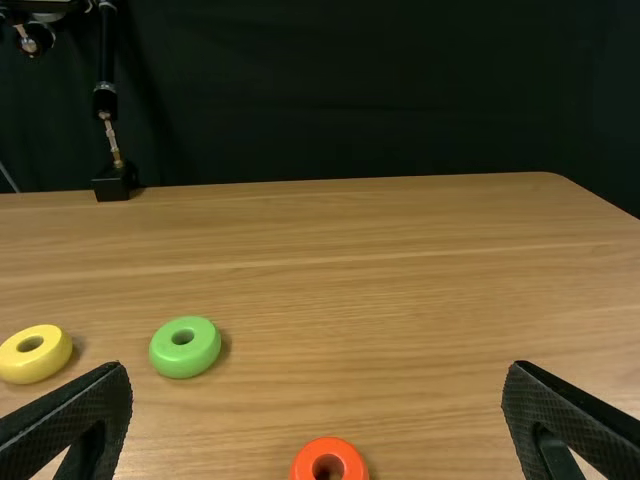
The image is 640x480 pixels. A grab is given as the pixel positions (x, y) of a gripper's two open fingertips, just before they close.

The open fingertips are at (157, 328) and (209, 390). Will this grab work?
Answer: Yes

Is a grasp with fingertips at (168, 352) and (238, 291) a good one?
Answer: No

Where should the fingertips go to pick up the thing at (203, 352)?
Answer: [[138, 368], [234, 338]]

